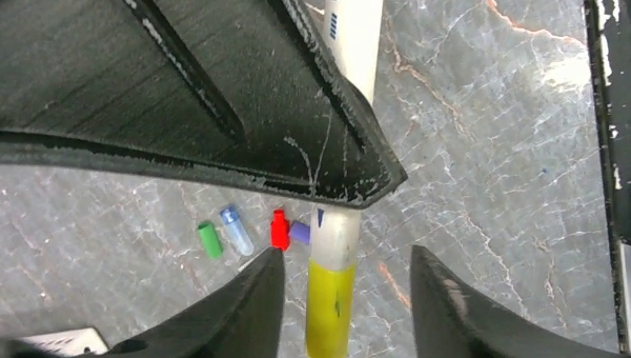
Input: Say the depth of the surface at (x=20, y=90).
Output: 3.2 inches
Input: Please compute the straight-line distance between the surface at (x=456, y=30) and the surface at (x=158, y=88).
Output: 9.2 inches
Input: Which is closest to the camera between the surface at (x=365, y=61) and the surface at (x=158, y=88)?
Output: The surface at (x=158, y=88)
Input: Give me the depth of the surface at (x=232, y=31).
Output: 3.5 inches
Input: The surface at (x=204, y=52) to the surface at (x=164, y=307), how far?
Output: 16.5 inches
